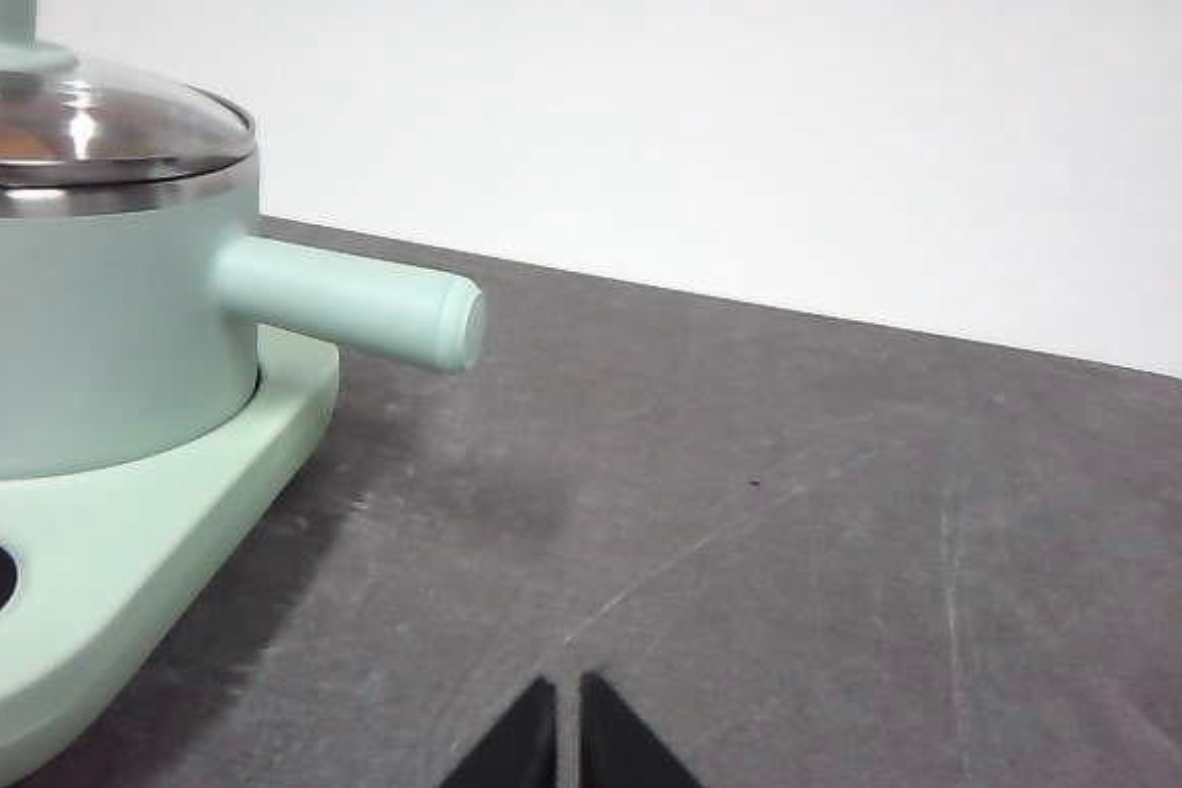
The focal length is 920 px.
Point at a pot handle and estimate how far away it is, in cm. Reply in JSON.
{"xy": [395, 311], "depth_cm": 28.3}
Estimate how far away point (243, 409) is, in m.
0.333
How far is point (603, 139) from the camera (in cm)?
66.6
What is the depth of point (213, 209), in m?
0.282
